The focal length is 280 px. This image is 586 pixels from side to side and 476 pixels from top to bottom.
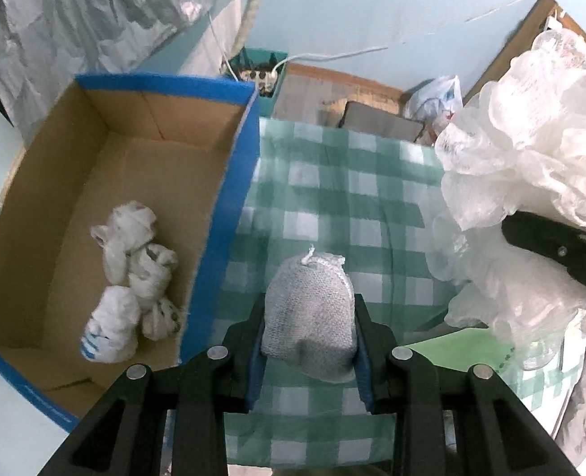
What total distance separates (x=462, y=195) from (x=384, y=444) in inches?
10.54

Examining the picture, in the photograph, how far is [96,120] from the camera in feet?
0.83

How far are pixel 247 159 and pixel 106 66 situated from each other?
14.30 inches

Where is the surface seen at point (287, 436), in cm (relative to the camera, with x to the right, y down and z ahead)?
(-0.8, 19.5, 21.8)

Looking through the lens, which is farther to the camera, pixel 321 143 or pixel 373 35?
pixel 373 35

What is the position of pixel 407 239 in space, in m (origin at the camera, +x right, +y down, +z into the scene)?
(0.126, 0.003, 0.287)

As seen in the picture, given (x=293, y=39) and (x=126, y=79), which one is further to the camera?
(x=293, y=39)

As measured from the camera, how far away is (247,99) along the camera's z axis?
0.21m

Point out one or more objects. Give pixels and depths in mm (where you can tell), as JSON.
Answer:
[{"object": "open cardboard box", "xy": [229, 197]}, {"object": "green-and-white checked cloth", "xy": [345, 197], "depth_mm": 294}, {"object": "silver foil curtain", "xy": [85, 4]}, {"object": "pouf", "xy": [543, 165]}, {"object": "power strip", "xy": [260, 76], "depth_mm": 1089}, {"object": "plastic bag", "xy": [439, 98], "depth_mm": 974}]

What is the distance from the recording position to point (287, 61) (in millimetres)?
1150

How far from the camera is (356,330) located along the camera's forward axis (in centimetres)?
9.3

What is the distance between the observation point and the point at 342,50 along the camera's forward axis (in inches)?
40.84

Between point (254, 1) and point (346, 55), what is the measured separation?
50.9 cm

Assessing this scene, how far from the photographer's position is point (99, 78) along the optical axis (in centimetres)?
19.4

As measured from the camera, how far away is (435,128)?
3.164ft

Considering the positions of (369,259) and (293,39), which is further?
(293,39)

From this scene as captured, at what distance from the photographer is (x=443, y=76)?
1016mm

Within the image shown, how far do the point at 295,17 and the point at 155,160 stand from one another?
105.2 cm
